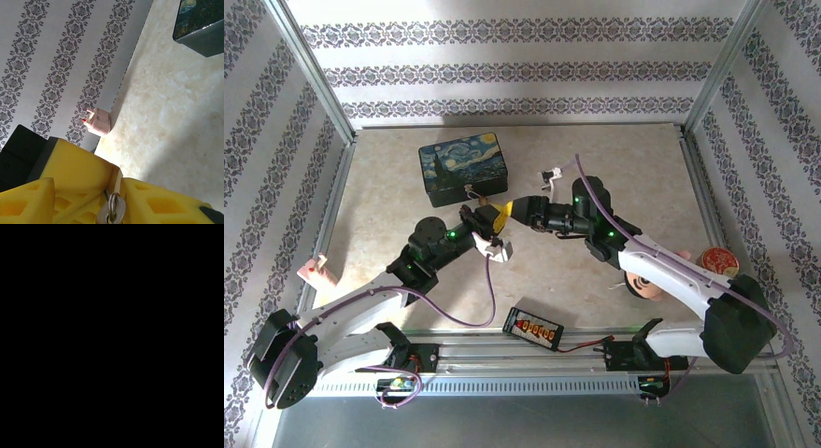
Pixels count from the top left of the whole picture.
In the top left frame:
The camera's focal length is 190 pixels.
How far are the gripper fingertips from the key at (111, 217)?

20 millimeters.

